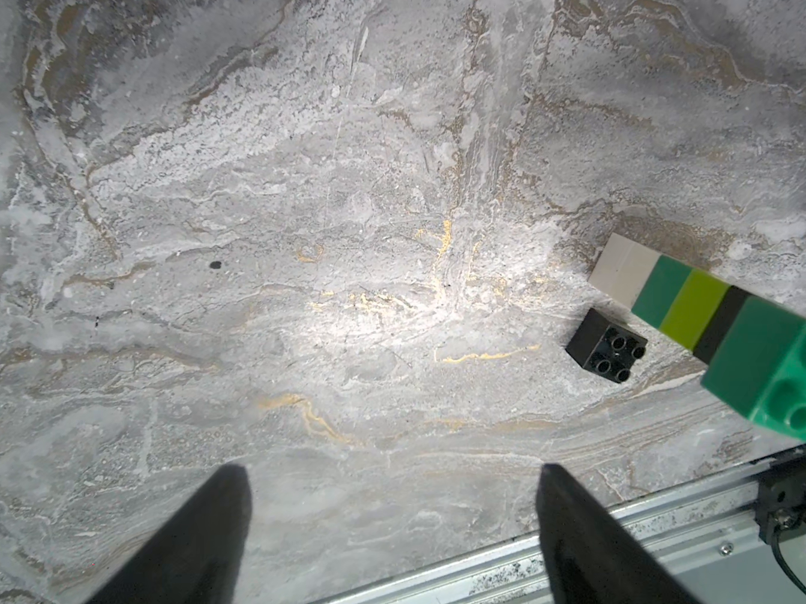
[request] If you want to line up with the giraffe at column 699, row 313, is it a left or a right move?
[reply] Right
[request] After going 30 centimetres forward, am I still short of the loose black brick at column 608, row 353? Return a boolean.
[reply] False
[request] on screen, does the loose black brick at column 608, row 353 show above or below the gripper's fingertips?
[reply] Above
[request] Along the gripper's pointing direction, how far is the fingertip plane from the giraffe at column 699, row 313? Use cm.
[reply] Roughly 7.6 centimetres
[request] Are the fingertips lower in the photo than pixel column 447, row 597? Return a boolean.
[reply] False
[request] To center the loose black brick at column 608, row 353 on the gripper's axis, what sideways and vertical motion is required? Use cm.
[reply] Right: 12.9 centimetres, down: 6.7 centimetres
